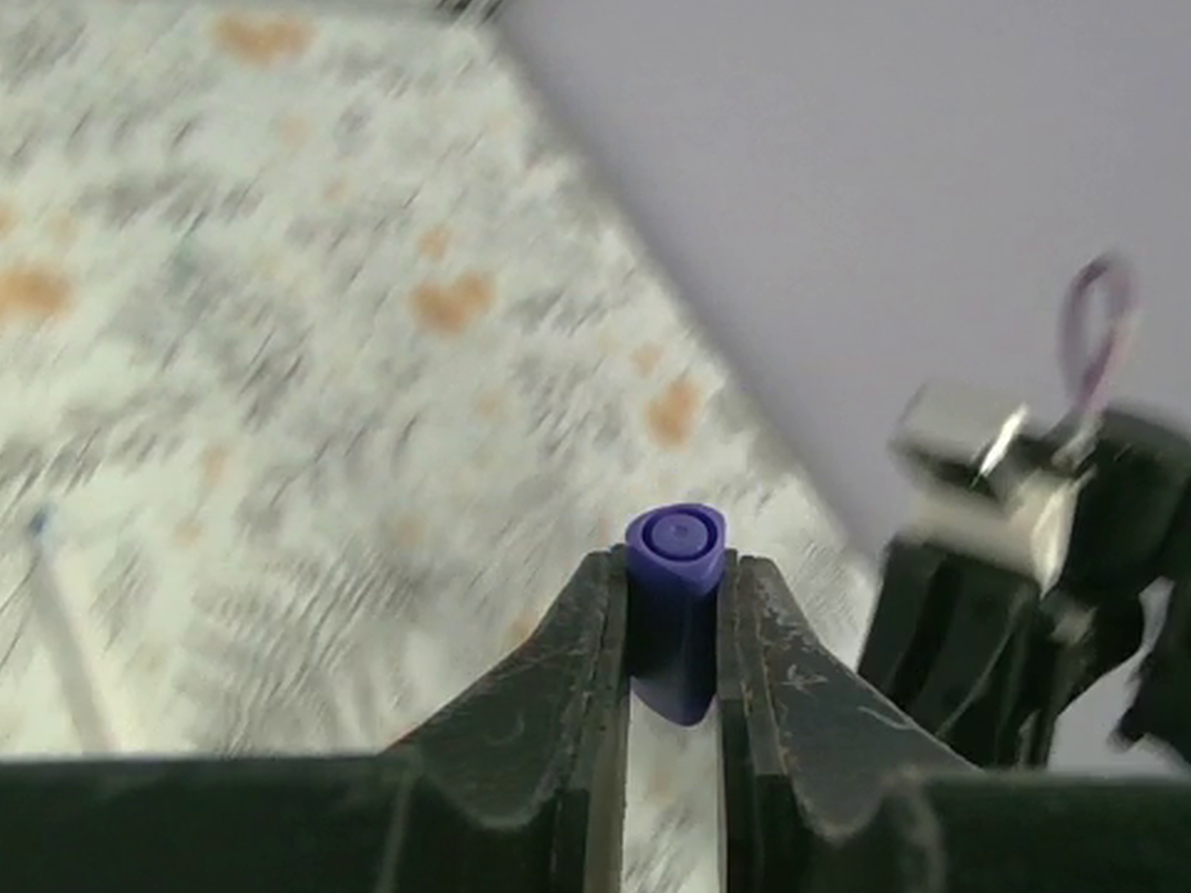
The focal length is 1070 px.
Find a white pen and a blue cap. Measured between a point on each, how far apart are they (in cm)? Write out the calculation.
White pen: at (65, 601), depth: about 38.6 cm
Blue cap: at (678, 534), depth: about 12.8 cm
Gap across the image: about 23.4 cm
Depth gap = 38.6 - 12.8 = 25.8 cm
Straight-line distance = sqrt(gap across the image^2 + depth gap^2) = sqrt(23.4^2 + 25.8^2) = 34.8 cm
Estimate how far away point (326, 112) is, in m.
0.656
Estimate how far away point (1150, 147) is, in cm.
68.6
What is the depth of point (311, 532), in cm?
49.0
